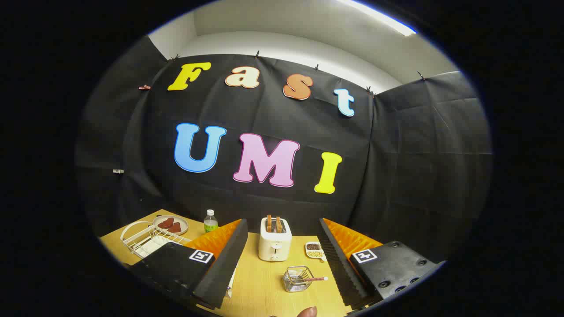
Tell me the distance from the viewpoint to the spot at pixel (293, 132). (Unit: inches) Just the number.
32
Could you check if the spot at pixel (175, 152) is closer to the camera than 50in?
Yes
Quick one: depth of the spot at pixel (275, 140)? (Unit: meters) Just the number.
0.78
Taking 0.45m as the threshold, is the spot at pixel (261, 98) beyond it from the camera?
Yes
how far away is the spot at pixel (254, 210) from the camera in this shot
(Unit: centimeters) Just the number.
75
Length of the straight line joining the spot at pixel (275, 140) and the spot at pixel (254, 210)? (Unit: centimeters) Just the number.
46
